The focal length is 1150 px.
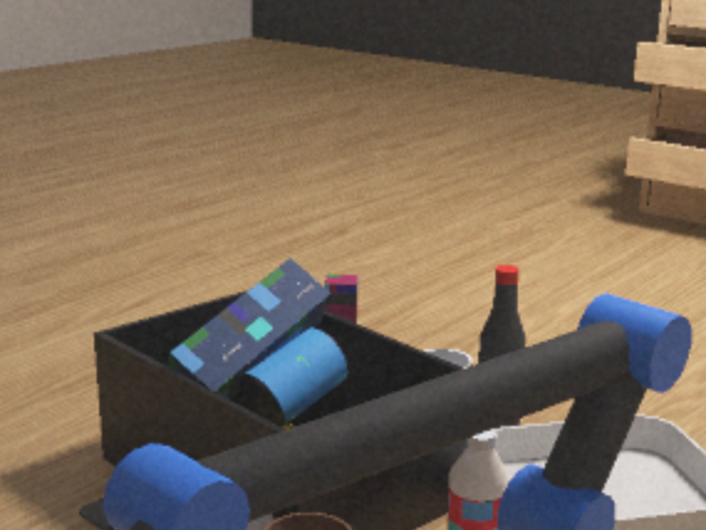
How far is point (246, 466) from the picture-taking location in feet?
2.789

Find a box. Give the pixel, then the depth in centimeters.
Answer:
[251,330], 132.2 centimeters

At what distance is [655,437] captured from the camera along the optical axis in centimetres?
145.8

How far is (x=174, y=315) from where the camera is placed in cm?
144.9

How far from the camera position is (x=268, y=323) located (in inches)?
52.49

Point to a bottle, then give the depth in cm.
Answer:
(476, 508), 116.9 cm

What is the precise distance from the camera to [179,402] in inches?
50.01

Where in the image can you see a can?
(293, 377)

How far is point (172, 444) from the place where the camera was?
1.302m

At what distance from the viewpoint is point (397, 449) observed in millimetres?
902

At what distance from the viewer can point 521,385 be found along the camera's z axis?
95.7cm
